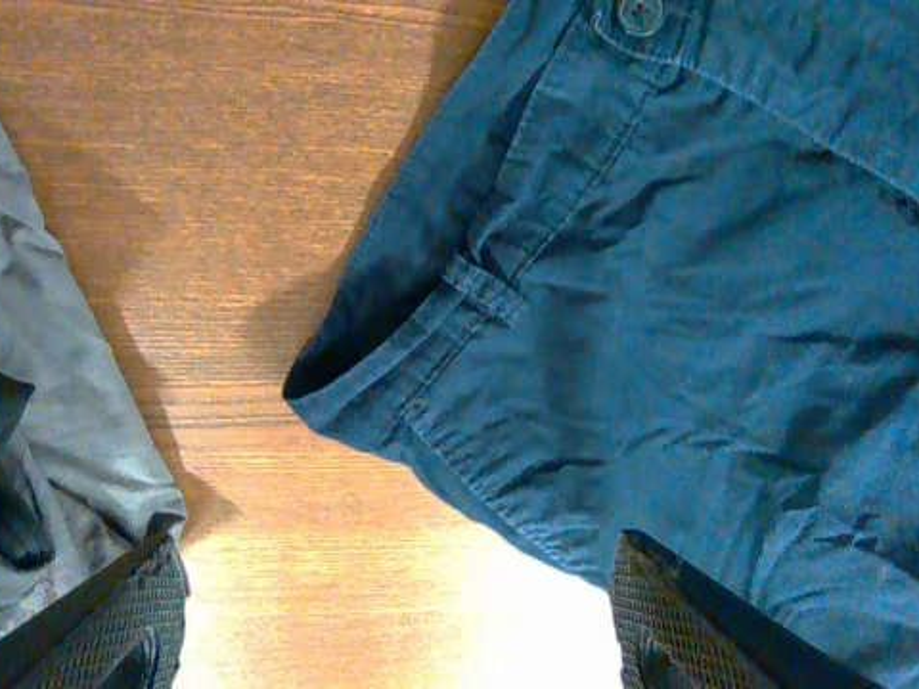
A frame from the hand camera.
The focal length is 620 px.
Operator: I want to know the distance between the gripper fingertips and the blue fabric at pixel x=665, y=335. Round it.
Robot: 20 cm
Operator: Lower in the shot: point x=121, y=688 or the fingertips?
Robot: point x=121, y=688
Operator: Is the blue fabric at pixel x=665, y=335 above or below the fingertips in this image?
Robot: above
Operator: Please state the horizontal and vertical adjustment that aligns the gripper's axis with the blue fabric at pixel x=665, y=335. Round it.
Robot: right by 11 cm and down by 4 cm
